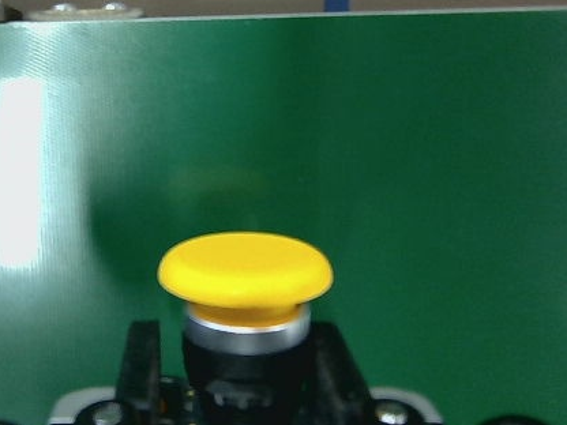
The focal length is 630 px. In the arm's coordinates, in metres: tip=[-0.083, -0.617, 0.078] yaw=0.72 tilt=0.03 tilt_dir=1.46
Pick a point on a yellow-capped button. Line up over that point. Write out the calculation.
Yellow-capped button: at (239, 278)
Where the gripper would land: (241, 357)
Error right in the image ≈ -0.002 m
Error up in the image ≈ 0.026 m
Image right, in the arm's axes = (cos(yaw), sin(yaw)) = (cos(0.72), sin(0.72)) = (0.752, 0.659)
Image up, in the arm's axes = (-sin(yaw), cos(yaw)) = (-0.659, 0.752)
Move = error right × image right + error up × image up = -0.002 × (0.752, 0.659) + 0.026 × (-0.659, 0.752) = (-0.019, 0.018) m
New position = tip + move = (-0.083, -0.617) + (-0.019, 0.018) = (-0.102, -0.599) m
Length of the move = √((-0.019)² + 0.018²) = 0.026 m
Lined up to begin with (within 0.02 m)? 0.026 ≥ 0.02, so no
